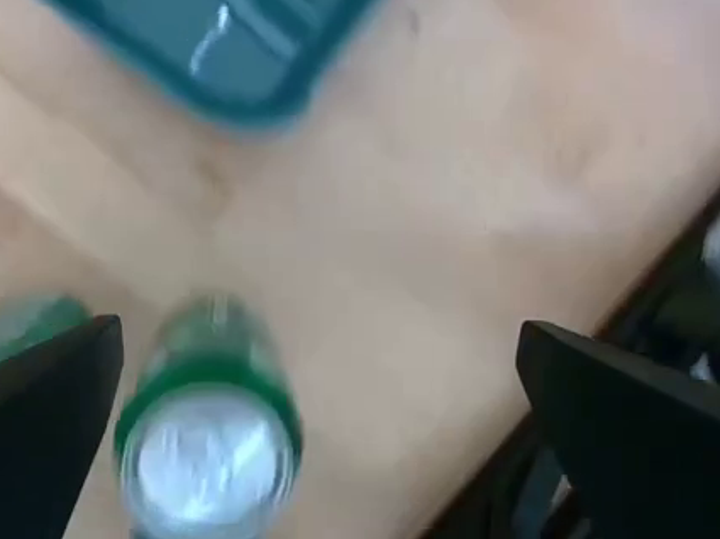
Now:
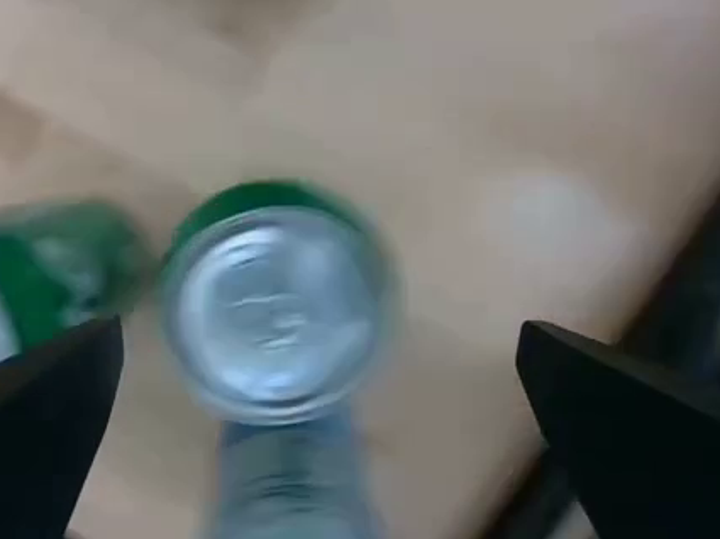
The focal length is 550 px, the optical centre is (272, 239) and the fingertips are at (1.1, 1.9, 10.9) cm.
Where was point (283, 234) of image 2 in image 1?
[219, 410]
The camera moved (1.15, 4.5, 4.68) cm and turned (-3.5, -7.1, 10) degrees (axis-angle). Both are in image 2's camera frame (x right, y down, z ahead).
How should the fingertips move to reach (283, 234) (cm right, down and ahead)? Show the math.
Same point in image 1: (219, 410)
Lens distortion: small
With the camera's turn undone = (219, 410) rotated by (3.5, 7.1, -10) degrees = (314, 374)
Disparity in y = 374 - 234 = 140 px
Pixels from centre = 374 - 239 = 135 px
Depth = (focal length * move down - pixels from centre * move ahead) / disparity = (550 * 4.5 - 135 * 4.68) / 140 = (2475 - 631.8) / 140 = 1843.2 / 140 = 13.2 cm
Right of the camera = (x - centre x) * depth / focal length = (283 - 272) * 13.2 / 550 = 0.3 cm
Down from the camera = (y - centre y) * depth / focal length = (234 - 239) * 13.2 / 550 = -0.1 cm
Offset = (right, down, depth) - fingertips = (0.3, -0.1, 13.2) - (1.1, 1.9, 10.9) = (-0.8, -2.0, 2.3) cm
Between the fingers? no
